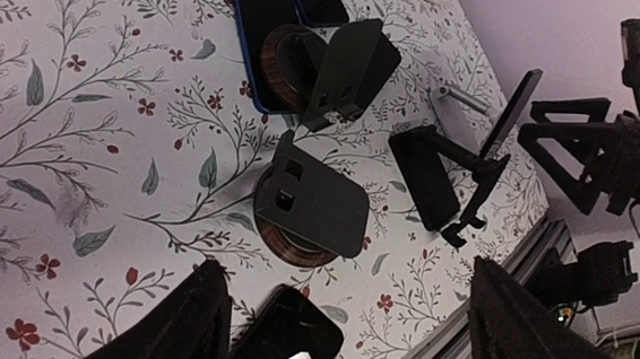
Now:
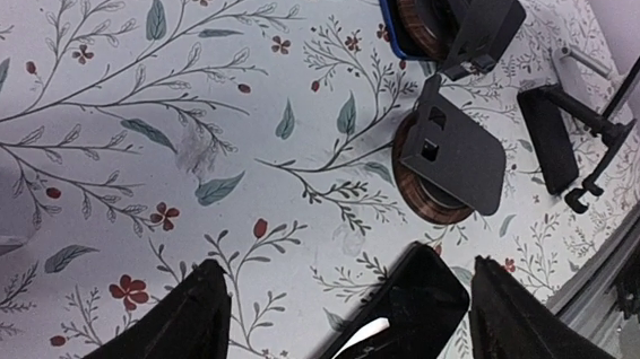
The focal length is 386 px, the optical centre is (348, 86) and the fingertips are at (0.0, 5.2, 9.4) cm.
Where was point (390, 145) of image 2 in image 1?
[251, 196]
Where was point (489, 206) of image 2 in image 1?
[350, 249]
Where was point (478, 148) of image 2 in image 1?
[338, 196]
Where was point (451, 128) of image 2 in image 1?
[308, 178]
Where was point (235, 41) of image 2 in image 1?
[105, 105]
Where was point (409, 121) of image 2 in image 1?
[268, 173]
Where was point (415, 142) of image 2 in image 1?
[267, 195]
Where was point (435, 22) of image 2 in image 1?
[297, 76]
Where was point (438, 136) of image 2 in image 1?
[294, 186]
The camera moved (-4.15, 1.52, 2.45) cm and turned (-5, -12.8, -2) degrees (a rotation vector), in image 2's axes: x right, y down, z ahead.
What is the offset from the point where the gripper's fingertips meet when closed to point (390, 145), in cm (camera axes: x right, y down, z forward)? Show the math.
In image 1: (251, 196)
Lens distortion: too large to triangulate
Depth by eye ~ 27.1 cm
Right of the camera = (x - centre x) * depth / focal length = (390 - 348) * 27.1 / 386 = 2.9 cm
Down from the camera = (y - centre y) * depth / focal length = (145 - 86) * 27.1 / 386 = 4.1 cm
From the fingertips = (right, down, depth) - fingertips = (2.9, 4.1, 27.1) - (0.0, 5.2, 9.4) = (2.9, -1.1, 17.7) cm
Between the fingers? no
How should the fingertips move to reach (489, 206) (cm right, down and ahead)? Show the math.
In image 1: (350, 249)
Lens distortion: too large to triangulate
Depth by eye ~ 25.9 cm
Right of the camera ~ 10.2 cm
Down from the camera ~ 8.7 cm
From the fingertips = (right, down, depth) - fingertips = (10.2, 8.7, 25.9) - (0.0, 5.2, 9.4) = (10.2, 3.5, 16.5) cm
Between the fingers? no
